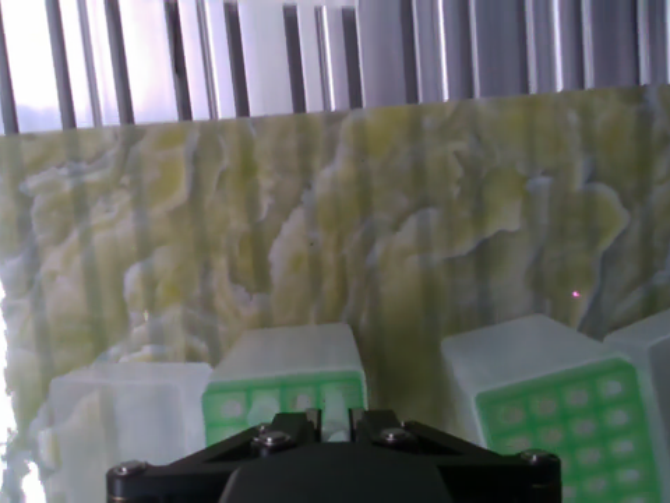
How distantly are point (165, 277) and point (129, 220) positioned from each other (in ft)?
0.155

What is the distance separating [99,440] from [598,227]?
15.42 inches

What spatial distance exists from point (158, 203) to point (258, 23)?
0.142 m

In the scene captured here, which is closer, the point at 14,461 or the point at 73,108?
the point at 73,108

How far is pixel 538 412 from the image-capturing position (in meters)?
0.327

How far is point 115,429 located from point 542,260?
0.333m

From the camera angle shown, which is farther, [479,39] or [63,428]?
[63,428]

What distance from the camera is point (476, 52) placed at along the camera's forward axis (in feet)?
1.431

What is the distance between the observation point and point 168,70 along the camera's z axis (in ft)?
1.427

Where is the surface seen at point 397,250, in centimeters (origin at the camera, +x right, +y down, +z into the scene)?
(4.5, -0.1, 45.0)

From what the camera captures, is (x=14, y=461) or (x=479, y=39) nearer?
(x=479, y=39)

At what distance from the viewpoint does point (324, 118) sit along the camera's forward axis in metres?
0.438

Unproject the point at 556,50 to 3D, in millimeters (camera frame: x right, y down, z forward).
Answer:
(154, -139, 437)

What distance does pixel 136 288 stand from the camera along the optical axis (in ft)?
1.481

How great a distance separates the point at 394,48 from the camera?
43.5 centimetres

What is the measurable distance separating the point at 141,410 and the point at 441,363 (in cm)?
22.1

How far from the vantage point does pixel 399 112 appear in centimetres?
43.8

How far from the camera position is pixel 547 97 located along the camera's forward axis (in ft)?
1.436

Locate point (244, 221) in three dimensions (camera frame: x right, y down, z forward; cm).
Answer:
(-6.4, -2.1, 44.6)

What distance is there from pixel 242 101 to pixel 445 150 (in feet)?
0.480

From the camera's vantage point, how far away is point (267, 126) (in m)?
0.438
